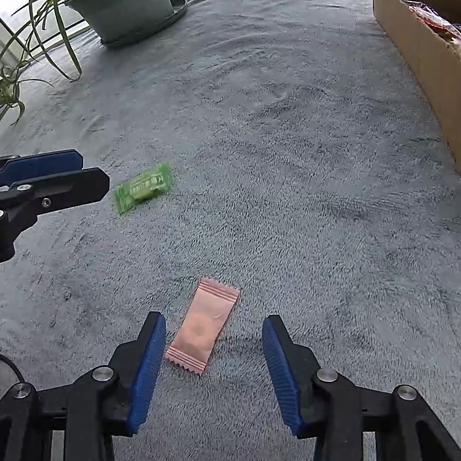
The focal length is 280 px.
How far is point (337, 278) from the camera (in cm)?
13.3
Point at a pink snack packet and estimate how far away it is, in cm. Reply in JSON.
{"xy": [203, 325], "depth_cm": 14.5}
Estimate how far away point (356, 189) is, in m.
0.145
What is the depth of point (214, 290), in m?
0.151
